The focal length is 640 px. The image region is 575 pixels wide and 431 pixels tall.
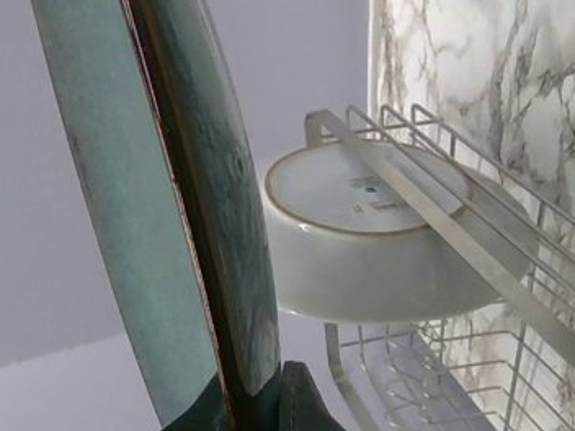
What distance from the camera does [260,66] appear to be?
649mm

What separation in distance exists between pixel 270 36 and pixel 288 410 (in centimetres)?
57.4

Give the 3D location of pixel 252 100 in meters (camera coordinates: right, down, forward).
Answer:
(-0.035, -0.115, 0.663)

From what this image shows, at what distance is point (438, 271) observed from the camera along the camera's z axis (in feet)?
1.133

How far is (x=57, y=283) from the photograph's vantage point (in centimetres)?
68.0

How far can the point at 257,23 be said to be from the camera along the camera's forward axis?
0.629 metres

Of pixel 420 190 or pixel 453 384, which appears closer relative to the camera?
pixel 420 190

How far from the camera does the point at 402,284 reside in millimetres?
342

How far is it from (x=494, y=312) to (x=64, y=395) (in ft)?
1.455

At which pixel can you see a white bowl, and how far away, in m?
(361, 242), 0.354 m

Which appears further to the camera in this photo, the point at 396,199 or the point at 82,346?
the point at 82,346

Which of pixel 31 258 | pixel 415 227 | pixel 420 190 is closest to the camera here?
pixel 415 227

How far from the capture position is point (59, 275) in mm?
676

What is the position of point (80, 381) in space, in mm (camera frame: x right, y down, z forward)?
(-224, 179, 677)

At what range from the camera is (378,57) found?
649 millimetres

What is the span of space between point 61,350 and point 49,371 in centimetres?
3.4

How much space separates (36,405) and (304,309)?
0.437m

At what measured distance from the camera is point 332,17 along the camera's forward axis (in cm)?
65.1
